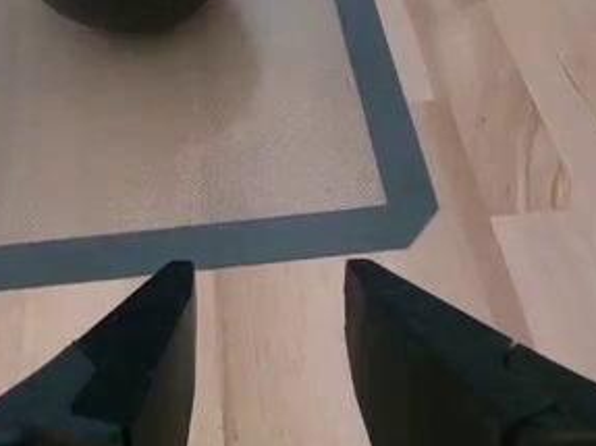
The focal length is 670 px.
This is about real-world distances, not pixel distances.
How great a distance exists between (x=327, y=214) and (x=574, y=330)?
4.81 inches

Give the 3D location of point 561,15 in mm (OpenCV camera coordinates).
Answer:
(159, -127, 423)

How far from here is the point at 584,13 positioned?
0.42 metres

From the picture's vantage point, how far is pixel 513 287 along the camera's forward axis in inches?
12.88

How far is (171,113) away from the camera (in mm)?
381

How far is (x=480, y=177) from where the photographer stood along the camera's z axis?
1.179 feet

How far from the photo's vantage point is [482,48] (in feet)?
1.34

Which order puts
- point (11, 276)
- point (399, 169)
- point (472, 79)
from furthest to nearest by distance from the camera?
point (472, 79)
point (399, 169)
point (11, 276)

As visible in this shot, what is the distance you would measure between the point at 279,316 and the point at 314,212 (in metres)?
0.06

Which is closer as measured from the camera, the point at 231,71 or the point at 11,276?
the point at 11,276

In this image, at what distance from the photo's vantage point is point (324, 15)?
0.42 meters

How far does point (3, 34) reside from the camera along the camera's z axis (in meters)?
0.42

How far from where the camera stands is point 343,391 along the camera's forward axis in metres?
0.30

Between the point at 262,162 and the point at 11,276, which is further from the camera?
the point at 262,162

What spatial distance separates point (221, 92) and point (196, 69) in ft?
0.08

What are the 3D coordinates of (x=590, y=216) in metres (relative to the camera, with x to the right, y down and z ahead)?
(0.141, -0.004, 0.348)

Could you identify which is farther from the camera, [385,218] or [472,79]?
[472,79]

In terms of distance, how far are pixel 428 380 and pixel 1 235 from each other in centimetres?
31.1

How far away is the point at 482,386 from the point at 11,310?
294 mm

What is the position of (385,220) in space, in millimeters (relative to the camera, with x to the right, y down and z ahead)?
(42, -2, 345)

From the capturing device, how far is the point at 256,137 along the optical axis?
14.63 inches

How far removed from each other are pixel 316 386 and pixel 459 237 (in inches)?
4.07

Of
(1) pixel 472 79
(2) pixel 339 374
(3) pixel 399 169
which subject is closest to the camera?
(2) pixel 339 374
